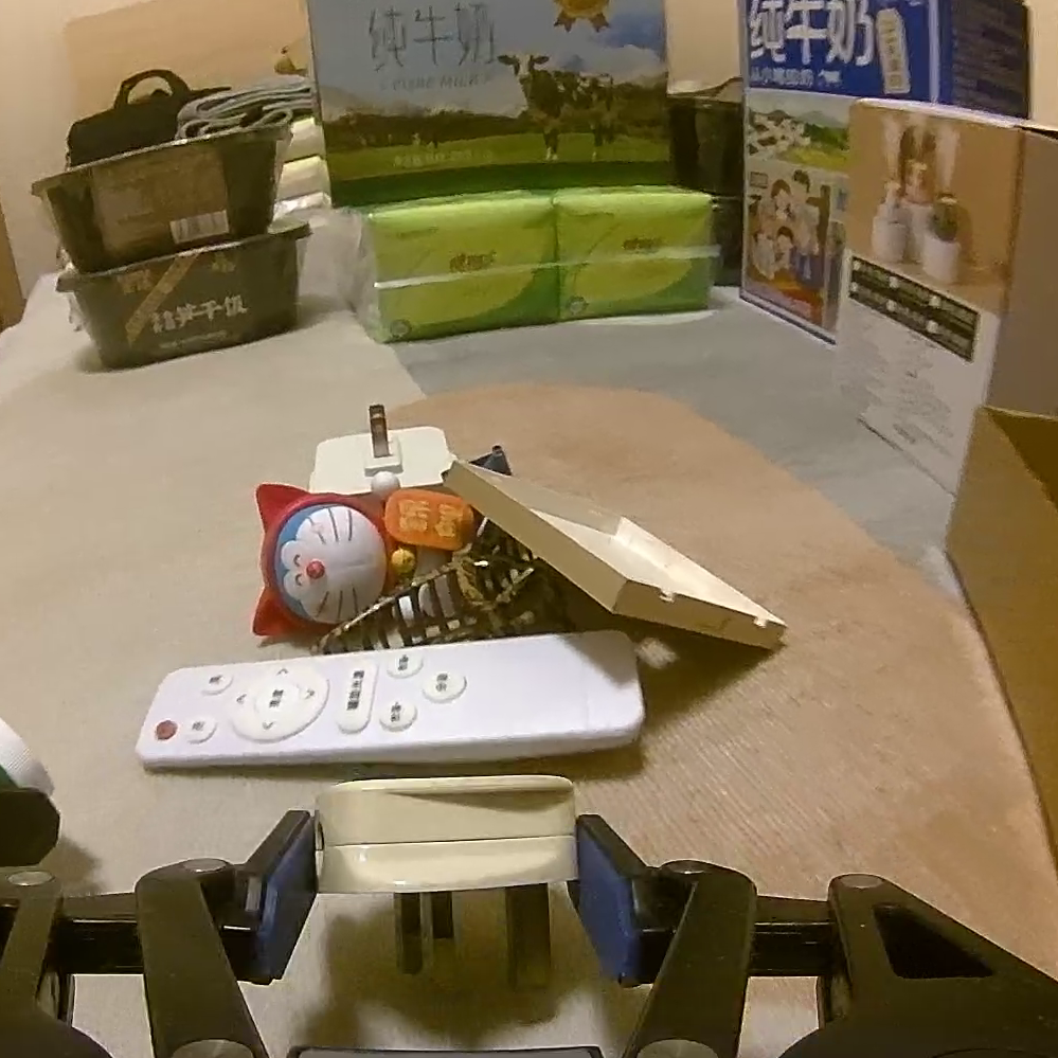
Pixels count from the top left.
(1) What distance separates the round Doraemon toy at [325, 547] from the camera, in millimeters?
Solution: 245 millimeters
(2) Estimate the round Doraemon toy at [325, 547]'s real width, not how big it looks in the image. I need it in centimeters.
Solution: 4.2 centimeters
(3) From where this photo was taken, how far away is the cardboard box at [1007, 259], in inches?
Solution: 9.4 inches
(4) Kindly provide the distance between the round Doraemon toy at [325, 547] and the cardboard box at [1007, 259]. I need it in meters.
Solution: 0.302 meters
